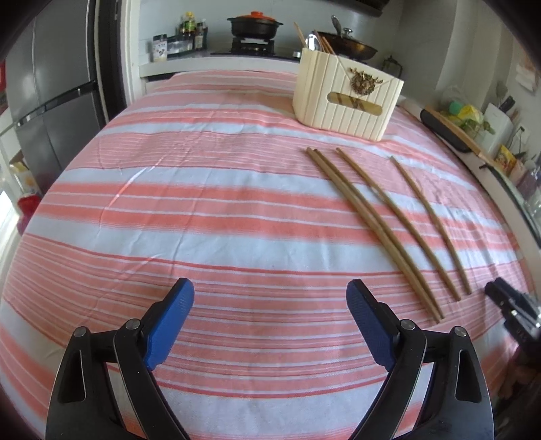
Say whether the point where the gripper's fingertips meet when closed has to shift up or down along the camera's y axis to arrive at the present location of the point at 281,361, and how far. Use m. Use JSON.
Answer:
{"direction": "down", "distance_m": 0.042}

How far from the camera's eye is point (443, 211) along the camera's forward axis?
0.217 metres

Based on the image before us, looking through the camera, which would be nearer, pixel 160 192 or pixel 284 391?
pixel 284 391

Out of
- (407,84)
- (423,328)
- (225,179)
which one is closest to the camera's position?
(423,328)

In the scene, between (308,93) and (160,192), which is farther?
(308,93)

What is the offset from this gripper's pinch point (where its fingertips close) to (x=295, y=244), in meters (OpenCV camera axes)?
(0.020, -0.019, 0.023)

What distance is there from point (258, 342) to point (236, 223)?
0.289ft

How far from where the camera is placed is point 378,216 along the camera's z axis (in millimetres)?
181

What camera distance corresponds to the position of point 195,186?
180mm

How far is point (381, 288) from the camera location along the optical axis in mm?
136

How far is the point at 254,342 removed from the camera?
0.105 meters

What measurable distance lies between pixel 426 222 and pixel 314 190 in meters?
0.145

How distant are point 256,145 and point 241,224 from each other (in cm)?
12.0

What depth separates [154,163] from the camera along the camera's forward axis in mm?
195

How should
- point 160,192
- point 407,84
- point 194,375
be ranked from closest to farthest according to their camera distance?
point 194,375 → point 160,192 → point 407,84

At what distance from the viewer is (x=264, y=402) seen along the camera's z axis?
0.268 ft

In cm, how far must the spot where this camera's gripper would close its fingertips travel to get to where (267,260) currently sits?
1.5

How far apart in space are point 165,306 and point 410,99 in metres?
0.966

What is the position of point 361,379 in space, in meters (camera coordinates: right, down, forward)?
(0.056, 0.095, 0.092)

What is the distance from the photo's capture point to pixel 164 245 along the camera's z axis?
0.137 metres

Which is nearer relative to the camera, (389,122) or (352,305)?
(352,305)

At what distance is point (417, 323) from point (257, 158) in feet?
0.720

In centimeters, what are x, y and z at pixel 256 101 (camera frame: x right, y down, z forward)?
(-2.3, -22.2, 33.4)

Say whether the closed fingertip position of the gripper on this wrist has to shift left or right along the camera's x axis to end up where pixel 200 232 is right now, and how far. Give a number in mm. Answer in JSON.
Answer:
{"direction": "left", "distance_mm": 50}

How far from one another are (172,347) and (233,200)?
0.123 meters

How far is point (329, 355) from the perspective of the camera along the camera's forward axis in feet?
0.338

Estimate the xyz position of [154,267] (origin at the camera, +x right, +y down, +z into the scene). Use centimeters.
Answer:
(-7.8, 3.0, 12.5)
